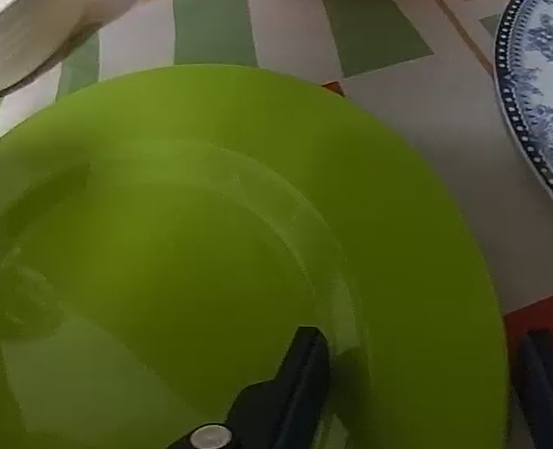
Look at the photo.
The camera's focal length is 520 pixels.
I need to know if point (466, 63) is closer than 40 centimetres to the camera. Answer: yes
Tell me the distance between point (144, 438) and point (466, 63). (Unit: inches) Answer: 6.5 inches
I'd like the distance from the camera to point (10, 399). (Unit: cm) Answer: 14.2 centimetres
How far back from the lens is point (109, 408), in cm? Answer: 13.5 centimetres
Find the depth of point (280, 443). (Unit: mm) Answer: 80 millimetres
